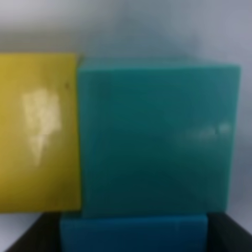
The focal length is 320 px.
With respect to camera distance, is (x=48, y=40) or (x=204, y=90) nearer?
(x=204, y=90)

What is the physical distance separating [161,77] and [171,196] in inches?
1.31

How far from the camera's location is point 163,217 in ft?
0.301

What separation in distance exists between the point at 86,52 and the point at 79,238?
0.060 metres

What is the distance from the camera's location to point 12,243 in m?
0.100

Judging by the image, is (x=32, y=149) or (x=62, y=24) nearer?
(x=32, y=149)

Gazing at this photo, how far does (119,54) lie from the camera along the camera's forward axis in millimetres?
111

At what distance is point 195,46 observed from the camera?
0.367 feet

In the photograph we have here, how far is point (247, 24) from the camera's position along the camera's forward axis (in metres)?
0.110

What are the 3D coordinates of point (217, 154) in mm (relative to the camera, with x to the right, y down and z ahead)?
(24, 7, 86)

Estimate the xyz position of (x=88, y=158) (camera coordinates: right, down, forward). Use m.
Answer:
(-0.010, 0.009, 0.084)

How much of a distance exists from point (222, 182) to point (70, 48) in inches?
2.58

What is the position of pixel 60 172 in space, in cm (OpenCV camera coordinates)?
(-1.7, 1.2, 8.4)

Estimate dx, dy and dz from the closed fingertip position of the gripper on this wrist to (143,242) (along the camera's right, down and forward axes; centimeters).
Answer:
(0.7, 0.4, -2.6)

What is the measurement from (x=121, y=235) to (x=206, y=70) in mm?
52

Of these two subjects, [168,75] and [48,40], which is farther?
[48,40]

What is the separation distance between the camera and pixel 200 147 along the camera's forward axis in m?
0.085

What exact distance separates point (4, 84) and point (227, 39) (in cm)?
7.6

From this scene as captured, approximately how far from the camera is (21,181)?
84 millimetres

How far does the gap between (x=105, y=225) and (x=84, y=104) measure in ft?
0.119

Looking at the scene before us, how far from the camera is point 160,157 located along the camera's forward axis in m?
0.085

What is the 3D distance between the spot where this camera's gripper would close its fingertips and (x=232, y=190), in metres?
0.043

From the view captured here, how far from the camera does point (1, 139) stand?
0.080 m

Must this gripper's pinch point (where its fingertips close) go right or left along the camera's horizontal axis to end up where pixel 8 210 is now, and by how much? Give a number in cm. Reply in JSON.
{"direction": "left", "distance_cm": 3.0}
